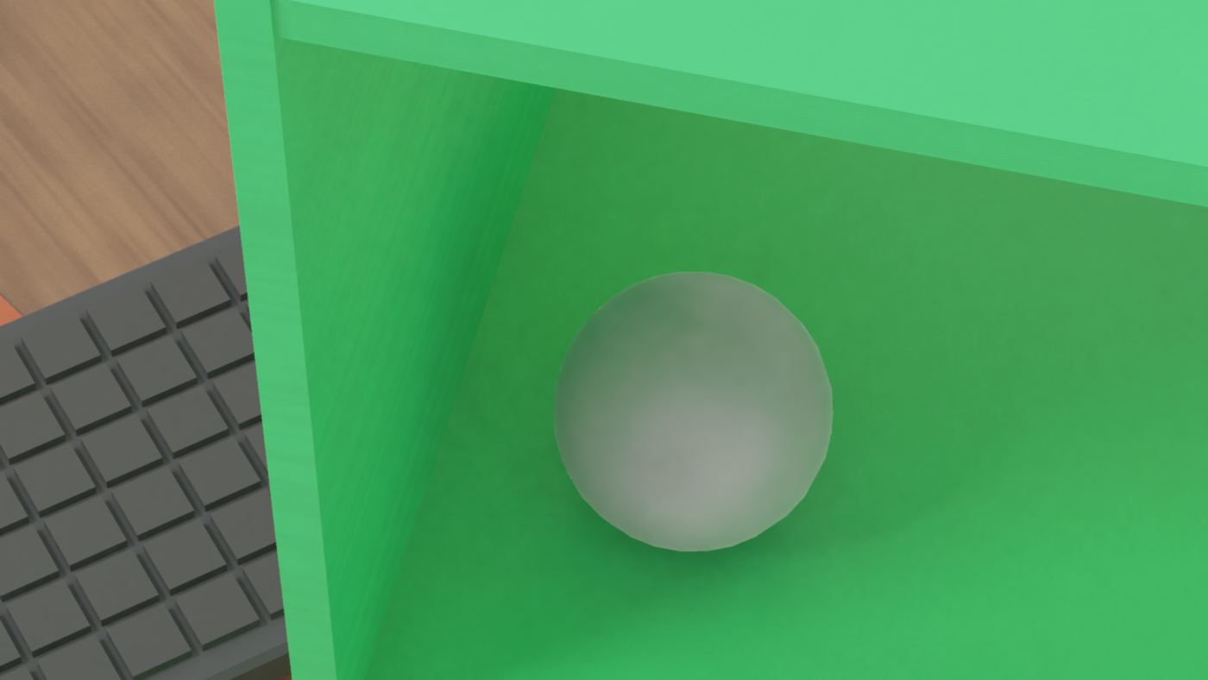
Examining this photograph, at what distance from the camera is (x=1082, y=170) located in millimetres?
444

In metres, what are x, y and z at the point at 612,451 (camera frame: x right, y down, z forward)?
(0.001, 0.017, 0.581)

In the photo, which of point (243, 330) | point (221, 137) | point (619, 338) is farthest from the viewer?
point (221, 137)

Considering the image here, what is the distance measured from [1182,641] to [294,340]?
0.17 metres

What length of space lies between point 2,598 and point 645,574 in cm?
41.3

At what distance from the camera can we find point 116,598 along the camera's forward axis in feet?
3.23

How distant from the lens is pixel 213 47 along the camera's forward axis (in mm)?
1122

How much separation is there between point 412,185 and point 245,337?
0.48 m

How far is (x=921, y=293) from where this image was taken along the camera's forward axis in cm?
63.8

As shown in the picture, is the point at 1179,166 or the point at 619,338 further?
the point at 619,338

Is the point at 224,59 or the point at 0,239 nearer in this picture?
the point at 224,59

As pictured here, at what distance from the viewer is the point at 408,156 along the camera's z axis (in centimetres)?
55.1

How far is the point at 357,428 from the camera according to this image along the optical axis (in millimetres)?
552

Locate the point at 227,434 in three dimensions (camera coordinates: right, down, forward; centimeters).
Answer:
(-9.8, 2.5, 101.8)

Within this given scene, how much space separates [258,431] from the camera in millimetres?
1015

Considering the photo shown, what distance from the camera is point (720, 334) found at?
1.902 ft

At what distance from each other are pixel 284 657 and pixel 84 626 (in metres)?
0.05

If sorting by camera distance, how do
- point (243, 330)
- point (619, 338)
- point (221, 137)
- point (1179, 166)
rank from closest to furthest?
1. point (1179, 166)
2. point (619, 338)
3. point (243, 330)
4. point (221, 137)

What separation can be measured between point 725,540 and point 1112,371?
79mm

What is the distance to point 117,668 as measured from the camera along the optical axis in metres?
0.97

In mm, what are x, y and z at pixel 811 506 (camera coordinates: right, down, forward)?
(33, 26, 613)
